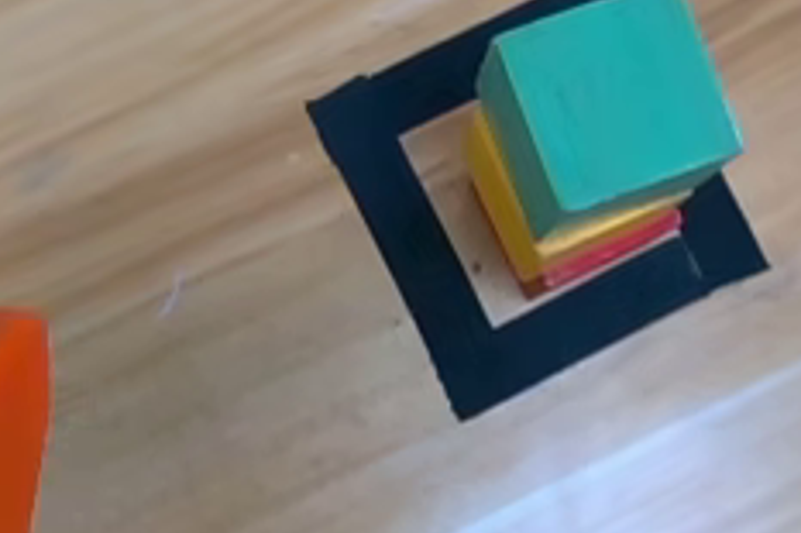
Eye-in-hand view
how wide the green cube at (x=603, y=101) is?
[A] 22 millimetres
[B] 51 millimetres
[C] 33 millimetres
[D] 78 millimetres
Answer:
[B] 51 millimetres
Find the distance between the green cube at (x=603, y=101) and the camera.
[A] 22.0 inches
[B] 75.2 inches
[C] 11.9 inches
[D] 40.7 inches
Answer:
[C] 11.9 inches
